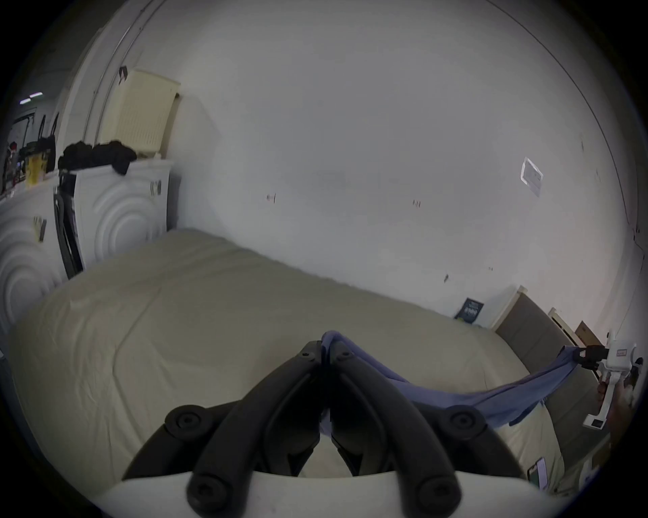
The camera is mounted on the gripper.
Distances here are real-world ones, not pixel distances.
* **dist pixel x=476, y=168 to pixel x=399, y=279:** 69 centimetres.
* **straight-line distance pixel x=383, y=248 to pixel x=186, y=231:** 97 centimetres.
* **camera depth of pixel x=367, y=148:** 72 centimetres.
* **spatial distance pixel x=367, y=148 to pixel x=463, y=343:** 97 centimetres.
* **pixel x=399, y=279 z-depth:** 92 centimetres.
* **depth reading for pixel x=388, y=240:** 86 centimetres.
